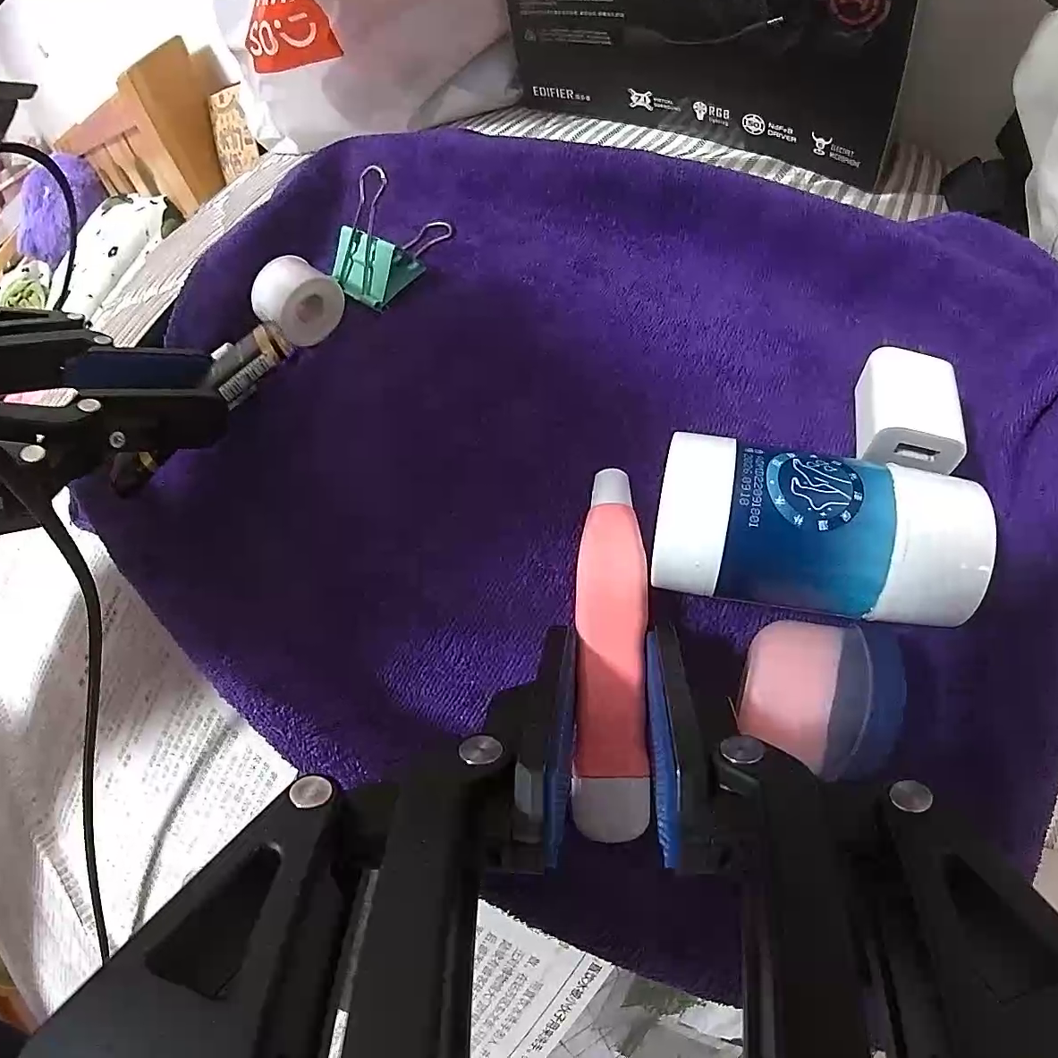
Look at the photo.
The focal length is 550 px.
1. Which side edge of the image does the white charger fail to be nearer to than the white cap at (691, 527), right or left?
Left.
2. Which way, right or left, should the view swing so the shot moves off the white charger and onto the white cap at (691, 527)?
Left.
